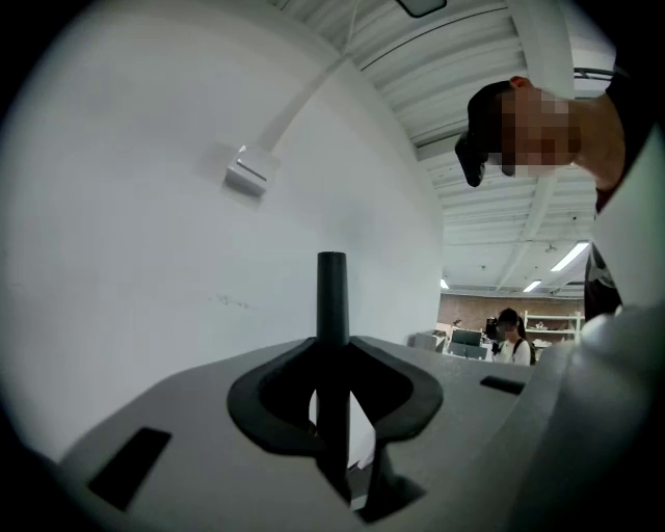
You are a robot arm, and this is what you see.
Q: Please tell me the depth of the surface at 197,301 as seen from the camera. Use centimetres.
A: 23 centimetres
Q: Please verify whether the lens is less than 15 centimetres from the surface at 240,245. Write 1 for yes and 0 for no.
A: 0
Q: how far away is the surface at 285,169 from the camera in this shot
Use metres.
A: 0.35 metres
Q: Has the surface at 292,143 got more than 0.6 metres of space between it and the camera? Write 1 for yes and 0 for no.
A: 0
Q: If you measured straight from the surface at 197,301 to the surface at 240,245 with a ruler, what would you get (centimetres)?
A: 13 centimetres
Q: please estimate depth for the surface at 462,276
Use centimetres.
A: 440 centimetres
